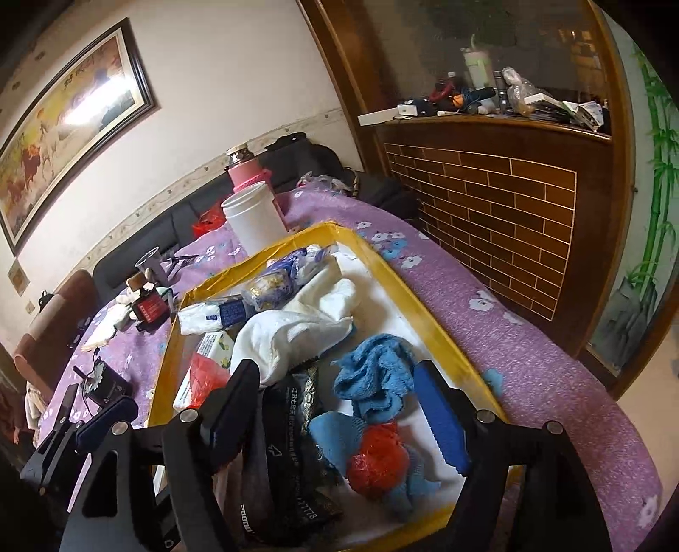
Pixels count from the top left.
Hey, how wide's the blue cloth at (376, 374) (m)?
0.047
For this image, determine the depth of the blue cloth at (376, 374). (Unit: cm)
14.6
